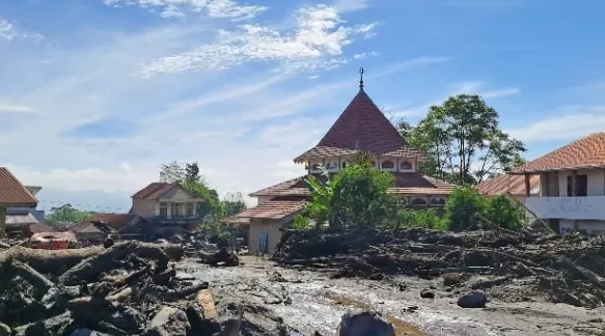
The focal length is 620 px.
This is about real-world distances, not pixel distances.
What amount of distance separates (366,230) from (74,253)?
57.5 ft

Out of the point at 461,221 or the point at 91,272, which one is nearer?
the point at 91,272

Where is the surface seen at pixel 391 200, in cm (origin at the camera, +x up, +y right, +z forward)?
(-160, 435, 3019)

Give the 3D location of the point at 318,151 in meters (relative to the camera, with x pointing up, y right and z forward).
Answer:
(1.04, 1.00, 40.02)

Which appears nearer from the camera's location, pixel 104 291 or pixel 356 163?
pixel 104 291

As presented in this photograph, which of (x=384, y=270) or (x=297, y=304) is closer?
(x=297, y=304)

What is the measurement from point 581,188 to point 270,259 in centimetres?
1655

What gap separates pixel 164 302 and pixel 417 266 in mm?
14224

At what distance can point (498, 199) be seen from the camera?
28378 mm

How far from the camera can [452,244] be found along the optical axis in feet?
77.7

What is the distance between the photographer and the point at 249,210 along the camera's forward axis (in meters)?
38.2

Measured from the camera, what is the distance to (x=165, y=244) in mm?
13173

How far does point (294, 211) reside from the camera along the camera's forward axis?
3433 cm

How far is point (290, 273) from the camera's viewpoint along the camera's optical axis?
81.7 feet

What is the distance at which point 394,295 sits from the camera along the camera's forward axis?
18267 mm

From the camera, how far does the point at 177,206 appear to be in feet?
208

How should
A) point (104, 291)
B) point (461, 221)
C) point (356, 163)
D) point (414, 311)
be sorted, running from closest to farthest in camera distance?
point (104, 291)
point (414, 311)
point (461, 221)
point (356, 163)

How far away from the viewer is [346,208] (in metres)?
29.8

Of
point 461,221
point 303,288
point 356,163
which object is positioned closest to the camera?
point 303,288

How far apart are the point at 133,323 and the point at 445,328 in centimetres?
780

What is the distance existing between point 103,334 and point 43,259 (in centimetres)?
368

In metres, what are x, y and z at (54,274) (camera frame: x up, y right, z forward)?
(-1.90, -4.42, 10.82)

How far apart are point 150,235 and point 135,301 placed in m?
38.9
